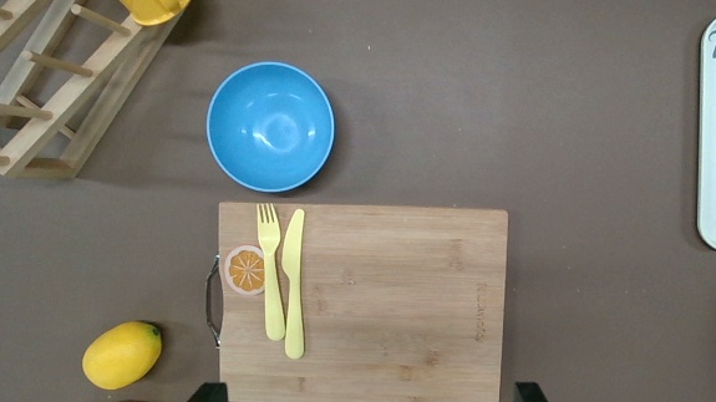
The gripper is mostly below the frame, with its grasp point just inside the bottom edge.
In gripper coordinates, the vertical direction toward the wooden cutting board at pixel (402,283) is down.
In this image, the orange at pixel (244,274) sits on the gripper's left.
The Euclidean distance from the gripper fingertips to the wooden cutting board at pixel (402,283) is 39.1 centimeters.
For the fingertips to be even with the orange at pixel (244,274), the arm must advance 38.8 centimeters.
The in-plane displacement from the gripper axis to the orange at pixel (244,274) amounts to 17.2 centimeters to the left and 4.5 centimeters down.
